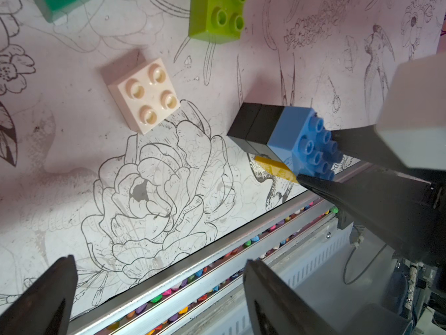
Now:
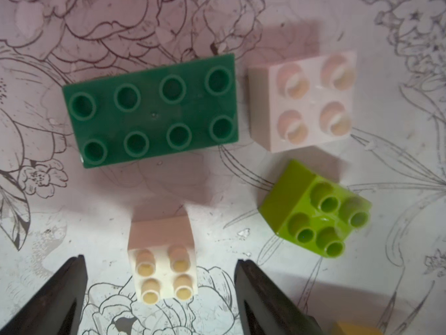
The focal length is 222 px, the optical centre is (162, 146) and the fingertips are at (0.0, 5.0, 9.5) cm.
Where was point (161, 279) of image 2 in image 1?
[151, 104]
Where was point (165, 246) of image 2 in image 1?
[144, 68]
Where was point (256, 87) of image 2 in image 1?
out of view
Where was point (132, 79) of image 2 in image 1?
out of view
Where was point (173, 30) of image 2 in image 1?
out of view
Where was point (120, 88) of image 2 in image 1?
out of view
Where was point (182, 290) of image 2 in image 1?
[170, 101]
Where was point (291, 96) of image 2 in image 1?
out of view
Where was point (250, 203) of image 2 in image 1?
[182, 33]
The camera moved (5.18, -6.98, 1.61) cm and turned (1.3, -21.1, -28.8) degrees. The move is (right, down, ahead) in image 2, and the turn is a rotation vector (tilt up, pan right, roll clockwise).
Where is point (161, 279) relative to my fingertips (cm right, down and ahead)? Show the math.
Match in image 1: (151, 104)
Lens distortion: small
With the camera's turn undone = (151, 104) rotated by (-1.3, 21.1, 28.8) degrees = (254, 127)
Shift in y = 127 − 279 = -152 px
Pixels from centre = 127 − 146 = -19 px
Depth = (focal length × move down − pixels from centre × move ahead) ÷ shift = (222 × (-6.98) − (-19) × 1.61) ÷ (-152) = (-1549.56 − (-30.59)) ÷ (-152) = -1518.97 ÷ (-152) = 10.0 cm
Right of the camera ≈ -0.1 cm
Down from the camera ≈ 5.6 cm
Offset = (right, down, depth) − fingertips = (-0.1, 5.6, 10.0) − (0.0, 5.0, 9.5) = (-0.1, 0.6, 0.5) cm
Is that point where the fingertips would close? yes
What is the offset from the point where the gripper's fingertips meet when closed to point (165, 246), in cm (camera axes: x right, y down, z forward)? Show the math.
Match in image 1: (144, 68)
Lens distortion: small, but non-square pixels can throw off triangulation
Depth by eye ≈ 10.3 cm
Right of the camera ≈ 0.1 cm
Down from the camera ≈ 4.3 cm
Offset = (right, down, depth) − fingertips = (0.1, 4.3, 10.3) − (0.0, 5.0, 9.5) = (0.1, -0.7, 0.8) cm
Is that point where the fingertips would close? maybe
